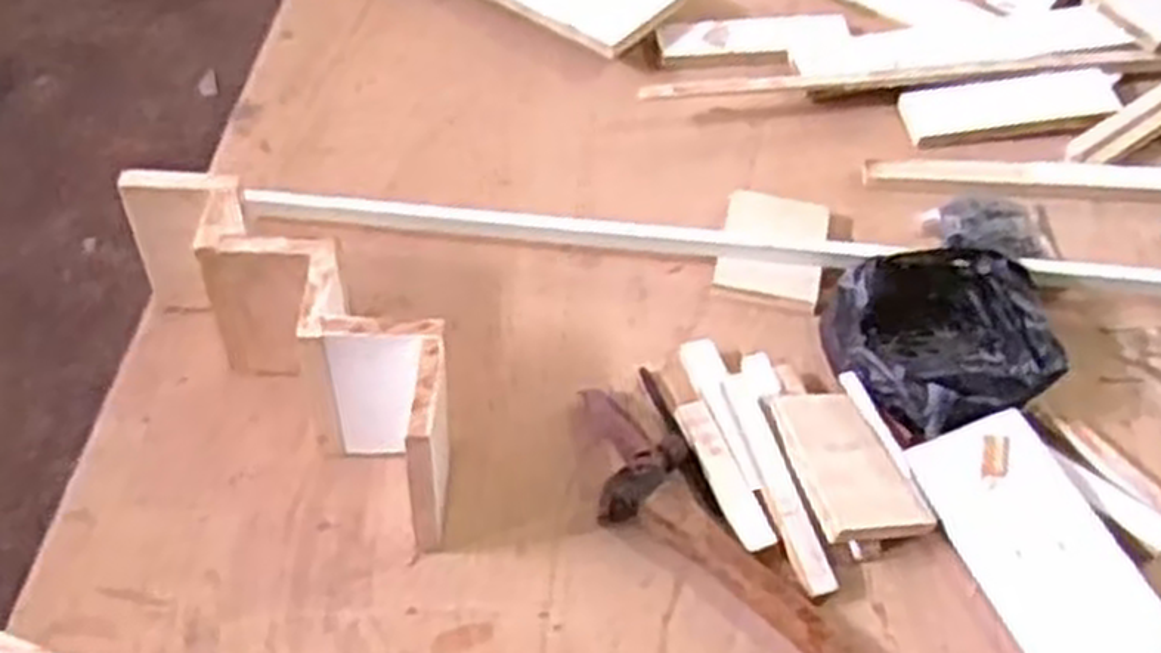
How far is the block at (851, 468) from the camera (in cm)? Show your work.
Edge pixels: (767, 399), (936, 526)
True size ≈ 16.3 cm
Size in pixels = √((936 - 767)² + (526 - 399)²) = 211 px
Focal length ≈ 1180 px
Distance from the camera = focal length × true size / size in pixels = 1180 × 16.3 / 211 = 91.2 cm
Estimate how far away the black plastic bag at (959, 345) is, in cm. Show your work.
Edge pixels: (832, 370), (1040, 299)
True size ≈ 18.5 cm
Size in pixels = √((1040 - 832)² + (370 - 299)²) = 220 px
Distance from the camera = focal length × true size / size in pixels = 1180 × 18.5 / 220 = 99.2 cm
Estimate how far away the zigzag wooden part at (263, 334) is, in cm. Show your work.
Edge pixels: (119, 174), (447, 483)
True size ≈ 35.0 cm
Size in pixels = √((447 - 119)² + (483 - 174)²) = 451 px
Distance from the camera = focal length × true size / size in pixels = 1180 × 35.0 / 451 = 91.6 cm
